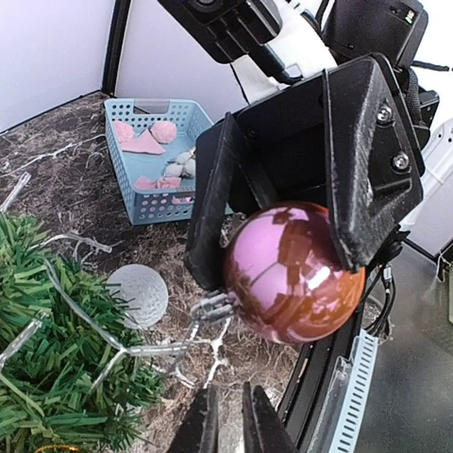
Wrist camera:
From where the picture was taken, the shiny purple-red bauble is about 9 cm away.
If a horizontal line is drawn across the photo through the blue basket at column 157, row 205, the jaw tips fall below it.
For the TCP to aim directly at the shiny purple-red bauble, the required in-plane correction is 2 cm right and 3 cm up.
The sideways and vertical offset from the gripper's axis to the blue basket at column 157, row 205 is 11 cm left and 8 cm down.
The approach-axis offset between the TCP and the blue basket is 39 cm.
